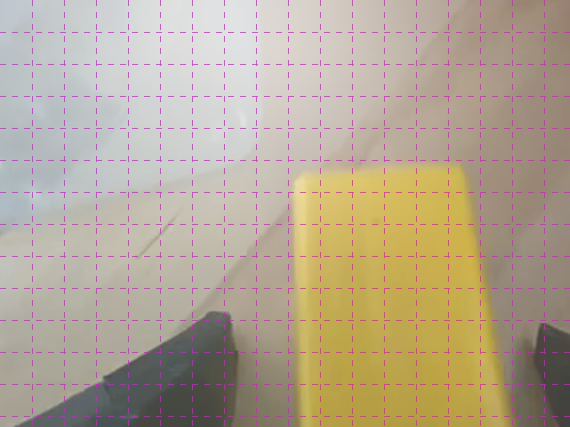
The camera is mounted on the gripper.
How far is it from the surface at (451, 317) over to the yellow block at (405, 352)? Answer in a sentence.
The distance separating the surface at (451, 317) and the yellow block at (405, 352) is roughly 0.9 centimetres.

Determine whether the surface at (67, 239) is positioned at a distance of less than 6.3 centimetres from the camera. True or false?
False.

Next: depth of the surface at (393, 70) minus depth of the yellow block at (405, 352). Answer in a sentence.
The depth of the surface at (393, 70) exceeds that of the yellow block at (405, 352) by 6.2 centimetres.

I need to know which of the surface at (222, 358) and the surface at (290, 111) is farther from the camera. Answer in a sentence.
Of the surface at (222, 358) and the surface at (290, 111), the one sitting further away is the surface at (290, 111).

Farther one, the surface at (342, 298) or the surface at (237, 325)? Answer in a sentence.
Out of the surface at (342, 298) and the surface at (237, 325), the one further from the camera is the surface at (237, 325).

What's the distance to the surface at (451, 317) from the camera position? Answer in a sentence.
From the viewpoint of this photo, the surface at (451, 317) is 7.9 centimetres away.

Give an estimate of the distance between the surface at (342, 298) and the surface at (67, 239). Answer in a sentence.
Taking depth into account, the surface at (342, 298) and the surface at (67, 239) are 7.0 centimetres apart.

